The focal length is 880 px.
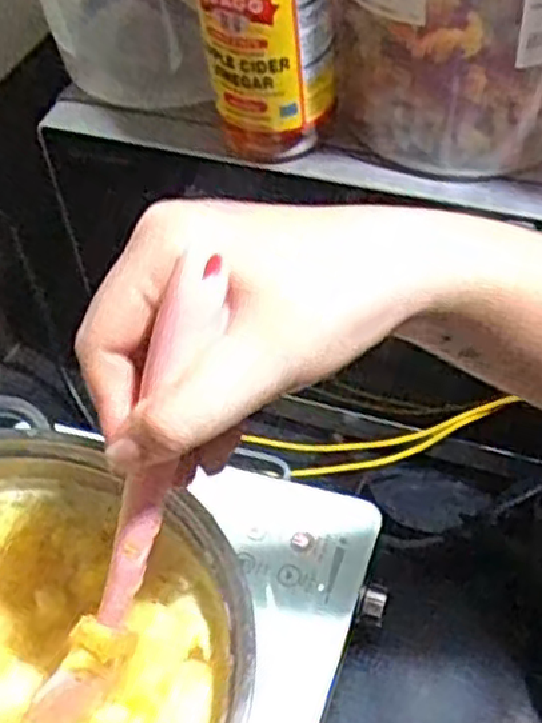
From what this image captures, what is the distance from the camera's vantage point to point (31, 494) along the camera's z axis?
48.5 cm

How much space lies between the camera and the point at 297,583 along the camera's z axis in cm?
55.1

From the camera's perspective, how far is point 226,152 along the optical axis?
0.534 meters

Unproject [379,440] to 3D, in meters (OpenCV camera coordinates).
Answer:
(0.081, 0.060, 0.652)

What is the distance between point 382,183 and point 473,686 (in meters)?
0.324

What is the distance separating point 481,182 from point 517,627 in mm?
286

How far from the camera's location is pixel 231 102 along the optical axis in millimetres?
502

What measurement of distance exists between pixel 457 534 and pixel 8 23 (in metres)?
0.450

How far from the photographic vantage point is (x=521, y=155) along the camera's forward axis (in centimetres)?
49.3

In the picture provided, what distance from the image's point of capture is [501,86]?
462 millimetres

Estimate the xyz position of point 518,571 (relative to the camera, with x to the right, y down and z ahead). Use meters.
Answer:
(0.164, 0.139, 0.569)

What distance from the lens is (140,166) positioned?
571mm

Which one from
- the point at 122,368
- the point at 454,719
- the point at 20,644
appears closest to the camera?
the point at 122,368

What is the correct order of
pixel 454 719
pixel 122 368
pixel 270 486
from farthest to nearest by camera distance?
pixel 270 486, pixel 454 719, pixel 122 368

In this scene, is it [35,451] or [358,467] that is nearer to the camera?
[35,451]

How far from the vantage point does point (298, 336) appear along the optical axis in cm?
27.0

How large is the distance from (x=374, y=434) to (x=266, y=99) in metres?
0.265

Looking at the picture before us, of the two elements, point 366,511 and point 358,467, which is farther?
point 358,467

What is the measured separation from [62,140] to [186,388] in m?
0.361

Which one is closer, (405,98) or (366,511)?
(405,98)

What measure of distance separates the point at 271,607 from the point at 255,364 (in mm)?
308

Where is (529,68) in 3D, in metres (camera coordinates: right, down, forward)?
(0.130, -0.145, 0.454)

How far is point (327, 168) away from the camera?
20.27 inches
